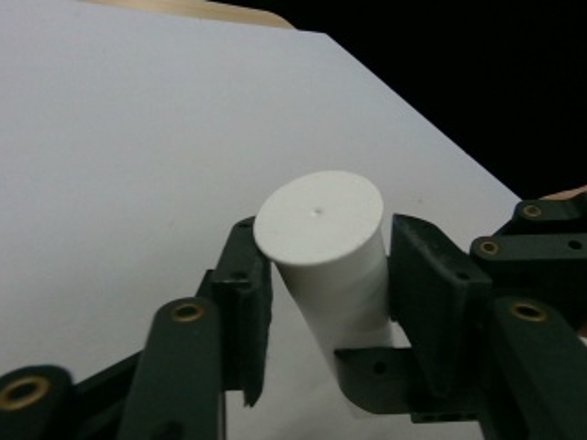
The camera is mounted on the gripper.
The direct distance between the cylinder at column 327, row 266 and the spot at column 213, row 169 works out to 18.8cm.
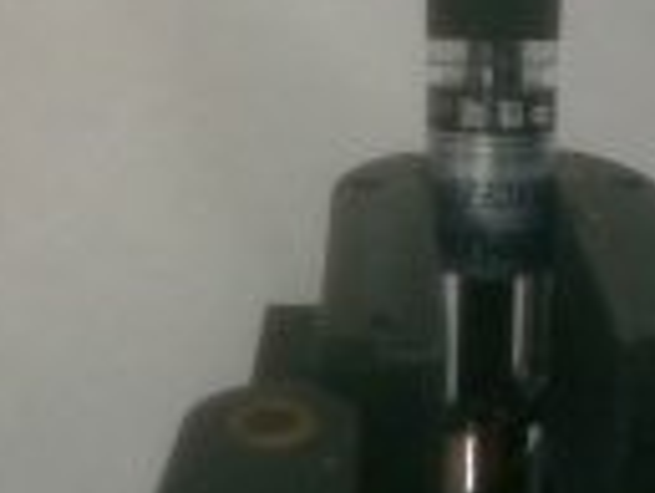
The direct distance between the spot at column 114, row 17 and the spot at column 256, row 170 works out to 3.5cm.
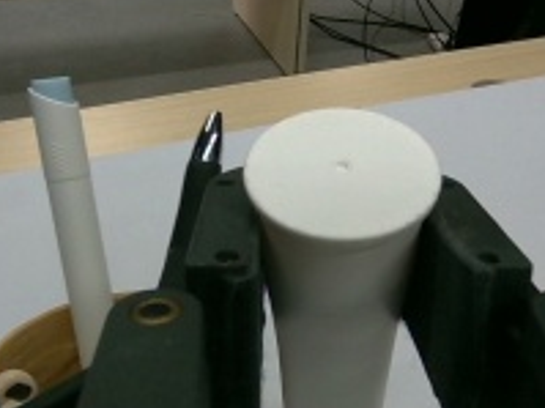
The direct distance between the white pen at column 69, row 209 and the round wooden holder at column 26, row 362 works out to 5.1cm.
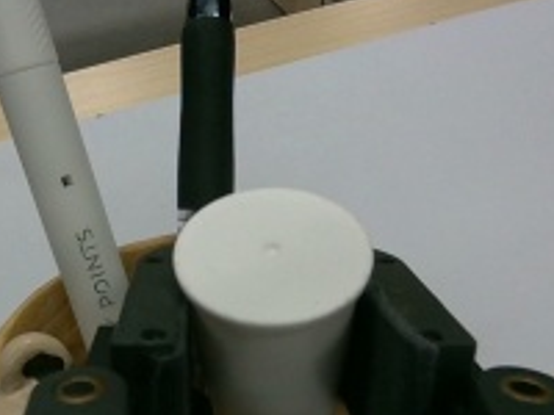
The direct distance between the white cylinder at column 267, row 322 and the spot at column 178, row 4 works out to 216.6cm.
